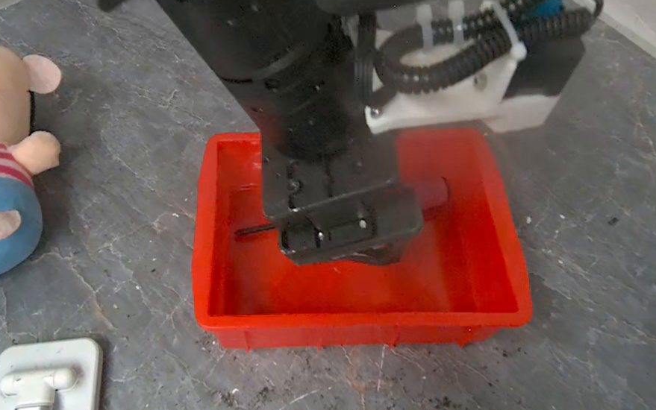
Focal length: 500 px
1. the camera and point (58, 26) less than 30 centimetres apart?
no
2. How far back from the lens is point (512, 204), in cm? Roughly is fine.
around 40 centimetres
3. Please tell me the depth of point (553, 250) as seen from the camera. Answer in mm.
around 386 millimetres
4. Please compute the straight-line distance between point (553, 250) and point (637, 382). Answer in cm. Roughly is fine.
around 9 centimetres
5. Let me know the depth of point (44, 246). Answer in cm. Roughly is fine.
around 36 centimetres
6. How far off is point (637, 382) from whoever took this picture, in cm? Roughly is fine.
around 34 centimetres
